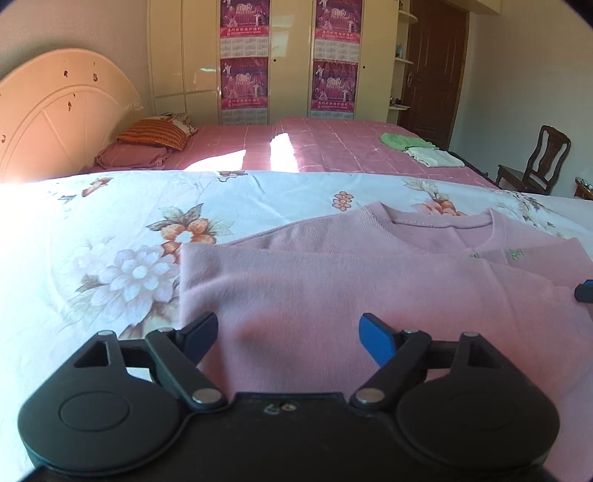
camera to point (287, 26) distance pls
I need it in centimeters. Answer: About 168.3 centimeters.
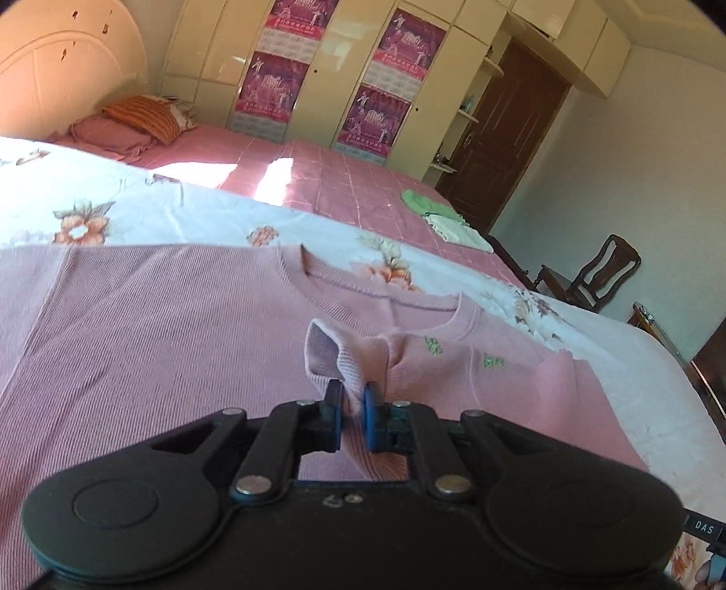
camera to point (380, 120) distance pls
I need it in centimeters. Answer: About 215.5 centimeters.
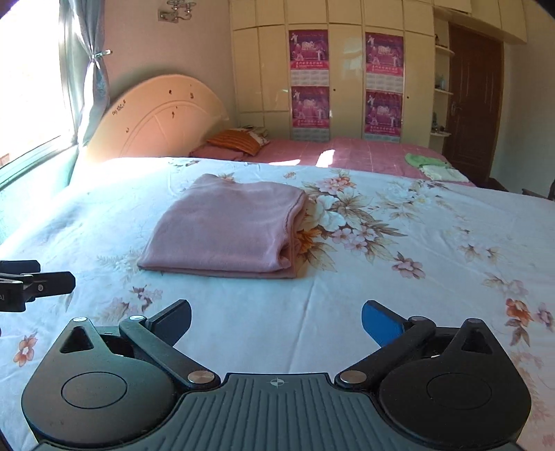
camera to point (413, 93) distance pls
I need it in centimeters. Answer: About 209.0 centimeters.
